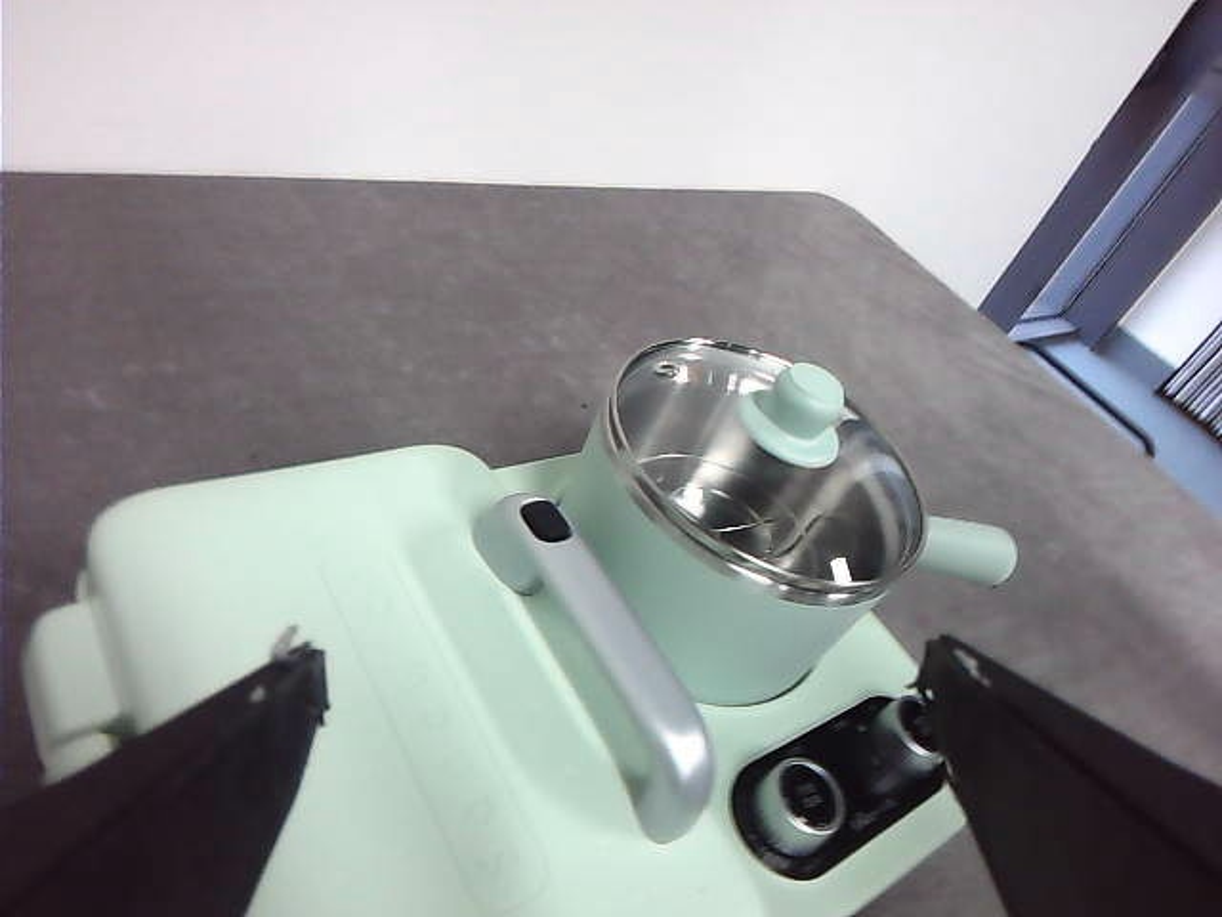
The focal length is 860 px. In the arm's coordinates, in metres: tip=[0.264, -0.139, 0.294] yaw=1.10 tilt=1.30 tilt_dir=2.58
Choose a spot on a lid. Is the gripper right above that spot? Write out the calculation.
Lid: pixel (745, 449)
Spot straight below the gripper: below the picture
Gap right in the picture ≈ 0.087 m
Gap up in the picture ≈ 0.227 m
Picture right, in the arm's axes = (cos(yaw), sin(yaw)) = (cos(1.10), sin(1.10)) = (0.454, 0.891)
Picture up, in the arm's axes = (-sin(yaw), cos(yaw)) = (-0.891, 0.454)
Move = gap right · picture right + gap up · picture up = 0.087 · (0.454, 0.891) + 0.227 · (-0.891, 0.454) = (-0.163, 0.181) m
Target = tip + move = (0.264, -0.139) + (-0.163, 0.181) = (0.101, 0.042) m
Length of the move = √((-0.163)² + 0.181²) = 0.244 m
Lined up (within 0.02 m)? 0.244 ≥ 0.02, so no
